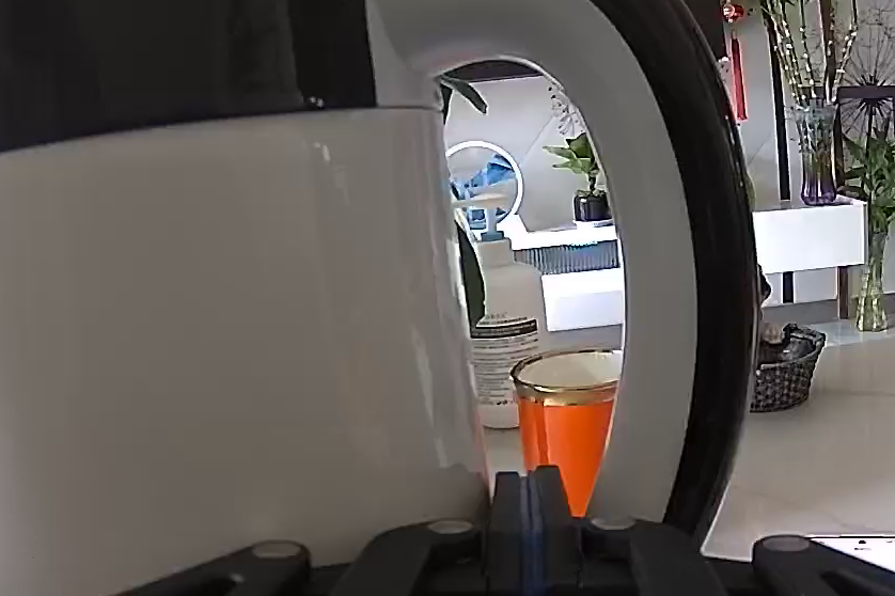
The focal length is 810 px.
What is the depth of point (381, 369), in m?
0.111
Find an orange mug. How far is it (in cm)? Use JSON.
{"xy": [564, 395], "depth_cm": 44.0}
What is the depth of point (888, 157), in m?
2.248
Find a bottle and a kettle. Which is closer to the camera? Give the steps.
Bottle: pixel (511, 332), depth: about 64.3 cm
Kettle: pixel (148, 226), depth: about 9.2 cm
Comparison: 9.2 < 64.3
Closer to the camera: kettle
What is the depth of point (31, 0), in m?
0.082
